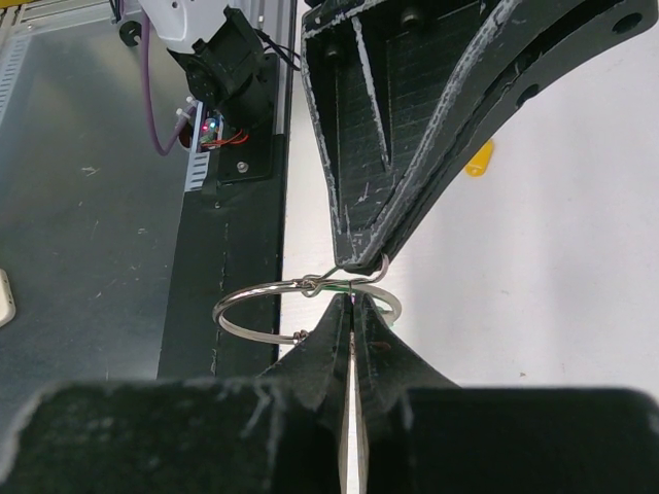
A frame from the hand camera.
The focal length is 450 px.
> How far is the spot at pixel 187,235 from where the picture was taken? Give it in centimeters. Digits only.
53.7
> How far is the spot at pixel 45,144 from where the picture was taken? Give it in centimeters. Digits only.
66.6
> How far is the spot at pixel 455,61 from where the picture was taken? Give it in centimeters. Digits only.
13.0
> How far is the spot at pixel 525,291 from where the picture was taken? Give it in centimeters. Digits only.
41.3
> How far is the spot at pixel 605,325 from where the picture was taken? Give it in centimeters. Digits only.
38.4
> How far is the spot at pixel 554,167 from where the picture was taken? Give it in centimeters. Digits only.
45.4
